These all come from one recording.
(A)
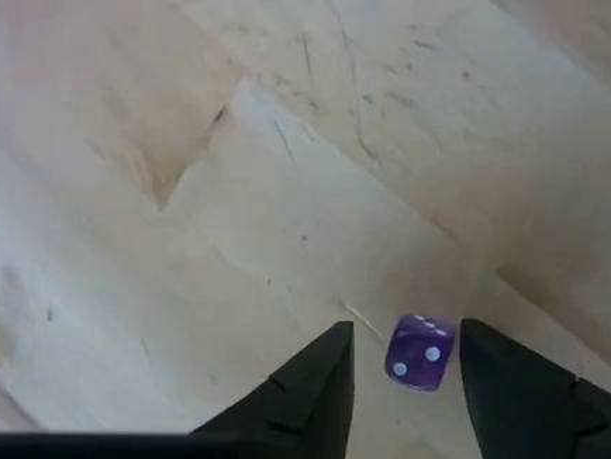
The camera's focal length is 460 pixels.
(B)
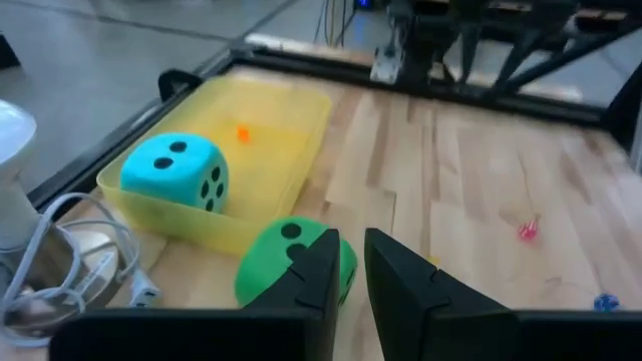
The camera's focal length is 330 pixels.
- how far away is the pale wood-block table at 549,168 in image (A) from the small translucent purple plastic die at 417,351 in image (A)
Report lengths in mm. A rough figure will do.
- The estimated distance from the pale wood-block table at 549,168 in image (A) to the small translucent purple plastic die at 417,351 in image (A) is 47 millimetres.
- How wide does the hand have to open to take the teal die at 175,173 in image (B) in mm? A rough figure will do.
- To fit around the teal die at 175,173 in image (B), the fingers should spread 99 millimetres.
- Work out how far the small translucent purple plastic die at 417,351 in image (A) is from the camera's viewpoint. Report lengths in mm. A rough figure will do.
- Relative to the camera, the small translucent purple plastic die at 417,351 in image (A) sits at a depth of 97 millimetres.
